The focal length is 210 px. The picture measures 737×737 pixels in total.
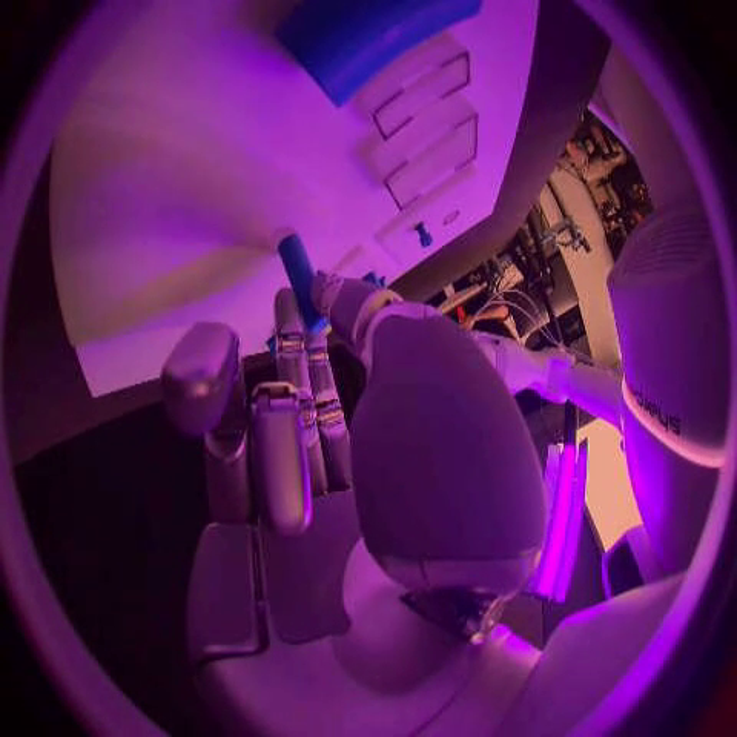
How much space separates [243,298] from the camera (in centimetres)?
16.1

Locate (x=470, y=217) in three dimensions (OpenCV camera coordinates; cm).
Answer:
(15.2, -17.2, 24.0)

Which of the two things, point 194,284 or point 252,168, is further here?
point 194,284

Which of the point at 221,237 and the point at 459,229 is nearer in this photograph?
the point at 221,237

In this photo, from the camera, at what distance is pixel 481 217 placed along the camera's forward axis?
0.259 metres

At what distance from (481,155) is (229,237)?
20.9cm

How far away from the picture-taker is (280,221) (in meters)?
0.115

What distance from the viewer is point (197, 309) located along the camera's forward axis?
0.130m

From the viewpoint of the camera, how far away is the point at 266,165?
0.076 meters

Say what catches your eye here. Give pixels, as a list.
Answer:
- board [185, 185]
- peg [295, 269]

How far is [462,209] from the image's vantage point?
21.1 cm

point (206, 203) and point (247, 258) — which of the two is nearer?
point (206, 203)

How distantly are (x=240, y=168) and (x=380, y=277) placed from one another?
23.2cm

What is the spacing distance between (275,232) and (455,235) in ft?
0.897

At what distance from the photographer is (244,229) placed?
10.2 cm

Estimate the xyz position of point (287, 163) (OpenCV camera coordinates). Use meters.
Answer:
(-0.039, -0.084, 0.082)

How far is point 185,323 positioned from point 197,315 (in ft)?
0.041

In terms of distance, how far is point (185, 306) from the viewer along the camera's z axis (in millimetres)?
118
